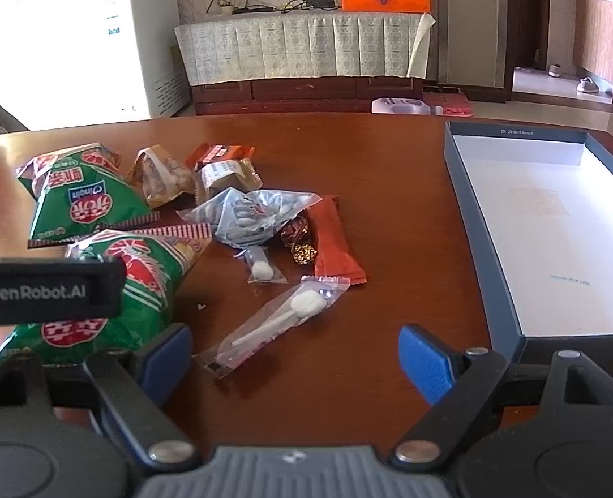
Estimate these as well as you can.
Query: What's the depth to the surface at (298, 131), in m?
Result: ~0.528 m
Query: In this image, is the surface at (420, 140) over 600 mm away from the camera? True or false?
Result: false
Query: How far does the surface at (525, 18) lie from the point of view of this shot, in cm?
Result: ~283.3 cm
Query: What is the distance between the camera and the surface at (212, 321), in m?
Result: ~0.264 m
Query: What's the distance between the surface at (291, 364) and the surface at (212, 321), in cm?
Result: ~6.5 cm
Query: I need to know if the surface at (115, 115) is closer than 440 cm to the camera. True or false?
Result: true
